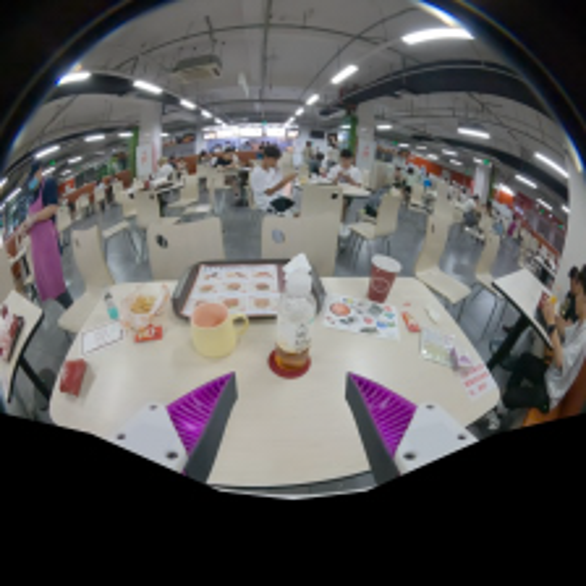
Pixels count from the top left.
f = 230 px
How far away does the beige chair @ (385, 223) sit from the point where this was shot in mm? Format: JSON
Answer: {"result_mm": 1973}
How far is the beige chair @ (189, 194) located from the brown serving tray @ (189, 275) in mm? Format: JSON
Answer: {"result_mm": 2927}
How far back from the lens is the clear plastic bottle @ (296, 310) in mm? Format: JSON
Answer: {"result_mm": 368}
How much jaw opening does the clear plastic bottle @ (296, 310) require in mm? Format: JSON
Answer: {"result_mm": 57}
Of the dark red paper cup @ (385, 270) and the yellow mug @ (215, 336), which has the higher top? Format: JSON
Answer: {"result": "dark red paper cup"}
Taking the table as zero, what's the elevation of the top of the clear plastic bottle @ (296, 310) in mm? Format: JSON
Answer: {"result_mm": 206}
